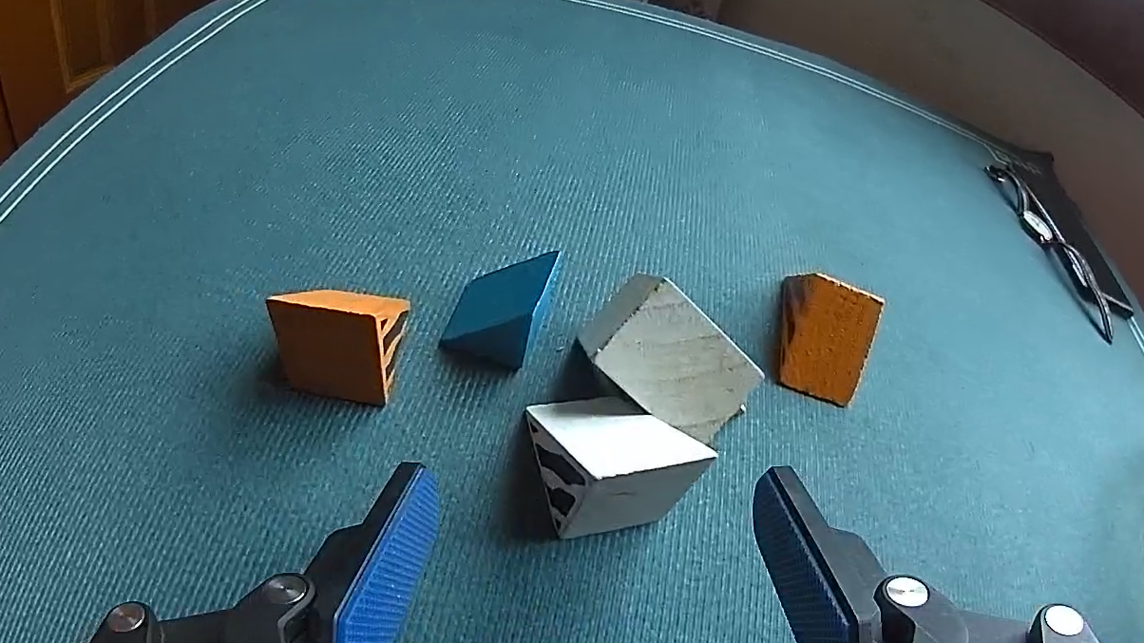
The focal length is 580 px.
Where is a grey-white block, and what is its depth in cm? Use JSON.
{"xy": [615, 465], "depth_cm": 12.5}
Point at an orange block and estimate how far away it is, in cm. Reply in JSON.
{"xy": [830, 320], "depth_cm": 19.2}
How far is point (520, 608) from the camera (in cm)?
12.9
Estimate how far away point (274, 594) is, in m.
0.07
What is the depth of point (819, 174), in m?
0.30
